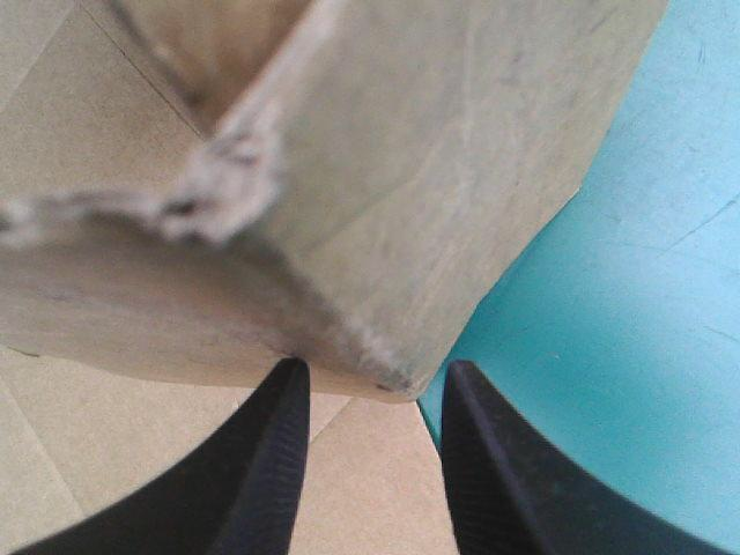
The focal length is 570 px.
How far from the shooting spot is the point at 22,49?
339mm

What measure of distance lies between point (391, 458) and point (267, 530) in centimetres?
16.4

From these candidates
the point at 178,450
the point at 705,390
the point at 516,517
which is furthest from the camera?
the point at 178,450

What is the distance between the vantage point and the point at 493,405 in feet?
0.321

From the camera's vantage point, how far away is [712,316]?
0.199m

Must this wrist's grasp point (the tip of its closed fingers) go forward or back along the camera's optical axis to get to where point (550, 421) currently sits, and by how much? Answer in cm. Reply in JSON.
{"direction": "forward", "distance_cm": 9.4}

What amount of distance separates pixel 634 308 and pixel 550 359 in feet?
0.115

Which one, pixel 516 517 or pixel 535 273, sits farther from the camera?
pixel 535 273

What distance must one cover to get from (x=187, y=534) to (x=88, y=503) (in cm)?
28.9

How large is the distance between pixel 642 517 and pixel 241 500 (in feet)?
0.157

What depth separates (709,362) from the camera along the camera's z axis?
198mm

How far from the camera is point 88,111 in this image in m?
0.317

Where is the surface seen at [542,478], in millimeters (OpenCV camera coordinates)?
(23, 30, 77)

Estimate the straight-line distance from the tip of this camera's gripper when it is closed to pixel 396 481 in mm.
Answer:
131

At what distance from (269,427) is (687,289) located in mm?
171

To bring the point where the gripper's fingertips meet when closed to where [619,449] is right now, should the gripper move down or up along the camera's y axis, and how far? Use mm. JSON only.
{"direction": "down", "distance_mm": 39}

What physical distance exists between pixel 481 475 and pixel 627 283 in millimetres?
146

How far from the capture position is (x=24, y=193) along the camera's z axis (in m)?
0.331

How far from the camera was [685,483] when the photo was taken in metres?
0.198

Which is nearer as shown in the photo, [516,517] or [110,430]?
[516,517]

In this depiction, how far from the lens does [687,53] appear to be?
207 millimetres

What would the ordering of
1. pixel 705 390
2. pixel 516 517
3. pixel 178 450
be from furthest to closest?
1. pixel 178 450
2. pixel 705 390
3. pixel 516 517

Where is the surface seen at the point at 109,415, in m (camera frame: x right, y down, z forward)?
(-0.135, 0.086, 0.299)

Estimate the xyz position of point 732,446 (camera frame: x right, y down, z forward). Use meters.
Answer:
(0.122, 0.066, 0.194)

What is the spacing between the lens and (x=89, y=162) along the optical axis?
12.36 inches

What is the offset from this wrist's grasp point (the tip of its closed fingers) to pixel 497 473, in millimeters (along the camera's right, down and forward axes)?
(16, -2, -44)

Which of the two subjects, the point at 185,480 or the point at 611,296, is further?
the point at 611,296
